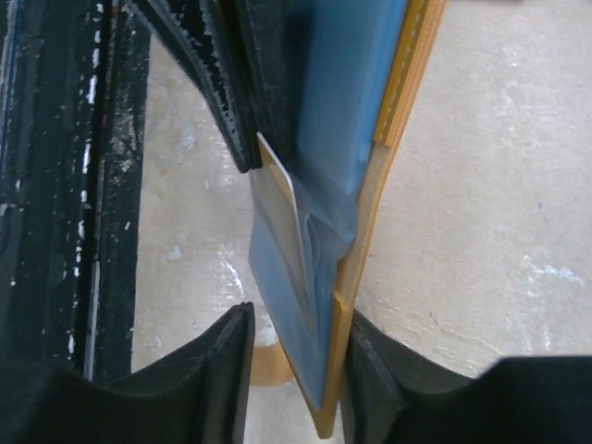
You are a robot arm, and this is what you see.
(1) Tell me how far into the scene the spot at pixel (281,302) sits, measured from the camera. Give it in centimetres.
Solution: About 13.7 centimetres.
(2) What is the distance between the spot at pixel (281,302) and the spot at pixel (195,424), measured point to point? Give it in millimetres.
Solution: About 70 millimetres.
